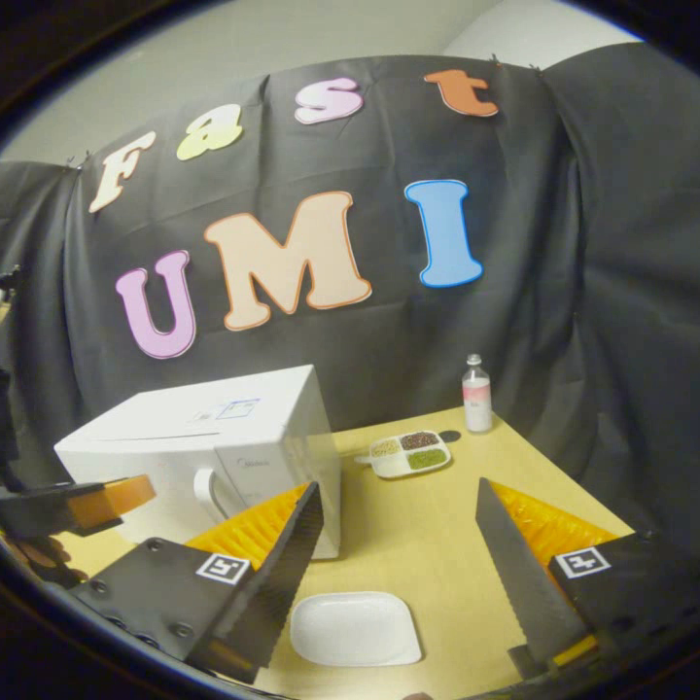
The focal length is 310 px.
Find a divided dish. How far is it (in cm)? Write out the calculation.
Location: (409, 454)
Opposite edges: (368, 463), (447, 446)
Apparent size = sqrt((447 - 368)**2 + (463 - 446)**2) = 81 px
Actual size ~ 16.4 cm
Distance = focal length * actual size / apparent size = 310 * 16.4 / 81 = 62.8 cm
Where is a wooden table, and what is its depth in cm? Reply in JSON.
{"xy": [413, 524], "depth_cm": 41.1}
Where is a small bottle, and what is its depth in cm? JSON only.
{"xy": [475, 394], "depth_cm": 60.8}
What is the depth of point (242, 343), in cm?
67.9
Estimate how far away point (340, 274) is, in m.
0.66
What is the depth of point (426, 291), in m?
0.69
